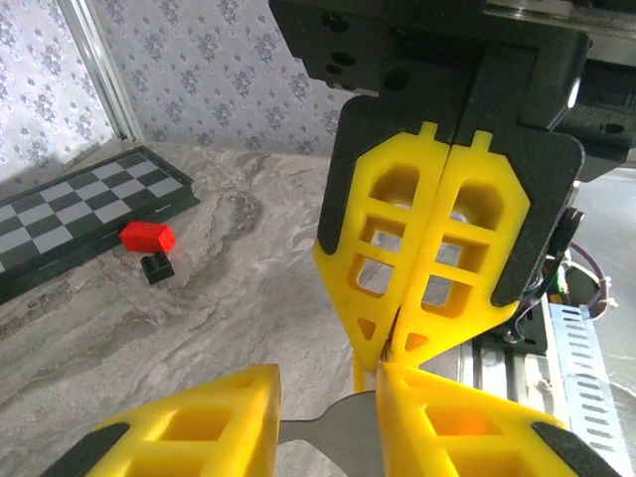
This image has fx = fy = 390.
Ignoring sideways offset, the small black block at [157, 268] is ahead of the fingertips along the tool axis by 0.345m.
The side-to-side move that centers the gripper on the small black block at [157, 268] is 0.209m left.
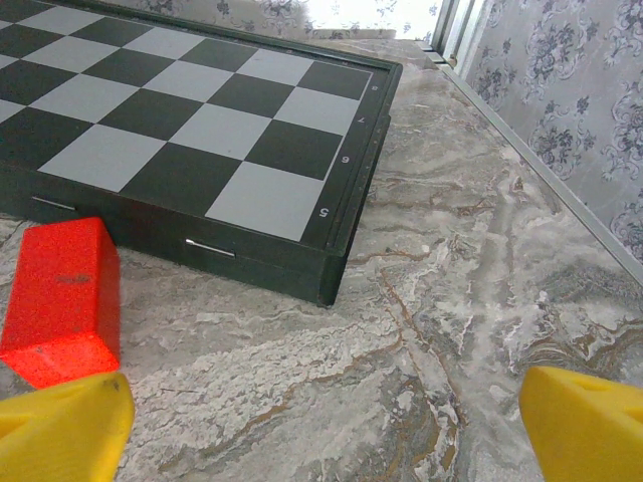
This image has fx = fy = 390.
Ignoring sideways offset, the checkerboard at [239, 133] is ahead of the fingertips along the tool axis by 0.137m.
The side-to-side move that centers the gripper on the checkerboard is 0.043m left.
